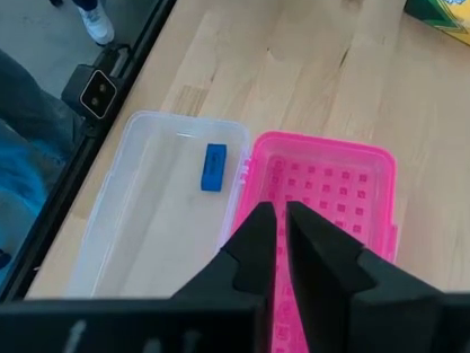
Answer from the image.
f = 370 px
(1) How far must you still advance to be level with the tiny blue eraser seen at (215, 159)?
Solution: 0.258 m
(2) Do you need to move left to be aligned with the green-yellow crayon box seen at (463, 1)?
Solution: No
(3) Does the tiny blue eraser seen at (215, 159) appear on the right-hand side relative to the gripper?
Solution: No
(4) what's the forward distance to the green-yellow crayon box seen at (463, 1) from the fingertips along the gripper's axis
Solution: 0.330 m
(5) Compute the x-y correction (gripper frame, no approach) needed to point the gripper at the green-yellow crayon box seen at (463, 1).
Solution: Right by 0.224 m and up by 0.077 m
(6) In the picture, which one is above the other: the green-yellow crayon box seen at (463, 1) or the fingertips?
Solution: The green-yellow crayon box seen at (463, 1)
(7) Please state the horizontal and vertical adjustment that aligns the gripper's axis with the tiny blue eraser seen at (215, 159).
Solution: Left by 0.043 m and down by 0.079 m
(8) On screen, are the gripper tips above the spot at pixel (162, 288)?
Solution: Yes
